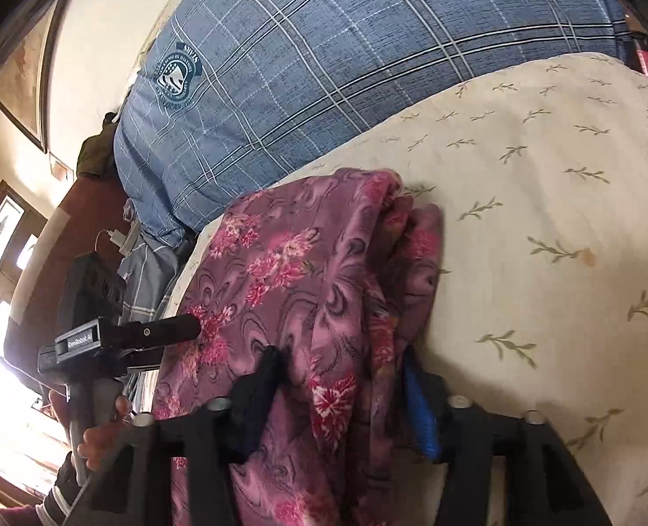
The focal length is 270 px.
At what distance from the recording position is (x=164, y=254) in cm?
65.4

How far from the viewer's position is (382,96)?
0.942 feet

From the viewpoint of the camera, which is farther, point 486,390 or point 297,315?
point 297,315

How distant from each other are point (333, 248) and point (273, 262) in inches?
1.92

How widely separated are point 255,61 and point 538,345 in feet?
1.471

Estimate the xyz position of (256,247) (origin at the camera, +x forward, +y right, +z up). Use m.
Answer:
(0.202, -0.051, 0.012)

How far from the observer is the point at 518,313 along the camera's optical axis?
0.093m

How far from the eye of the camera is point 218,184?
0.497 m

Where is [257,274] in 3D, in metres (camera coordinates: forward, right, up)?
(0.177, -0.044, -0.007)

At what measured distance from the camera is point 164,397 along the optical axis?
17.8 centimetres

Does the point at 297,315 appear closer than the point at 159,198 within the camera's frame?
Yes

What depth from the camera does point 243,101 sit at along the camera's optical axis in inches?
14.34

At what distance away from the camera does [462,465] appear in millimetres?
48

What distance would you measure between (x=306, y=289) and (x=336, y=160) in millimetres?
235

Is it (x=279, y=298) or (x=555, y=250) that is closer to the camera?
(x=555, y=250)

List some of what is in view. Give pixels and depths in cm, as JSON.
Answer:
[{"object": "garment", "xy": [330, 332], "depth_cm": 10.5}, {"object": "blue plaid pillow", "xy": [330, 69], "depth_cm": 28.4}]

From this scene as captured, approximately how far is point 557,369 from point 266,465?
0.127m

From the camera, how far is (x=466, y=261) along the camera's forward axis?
0.126 meters
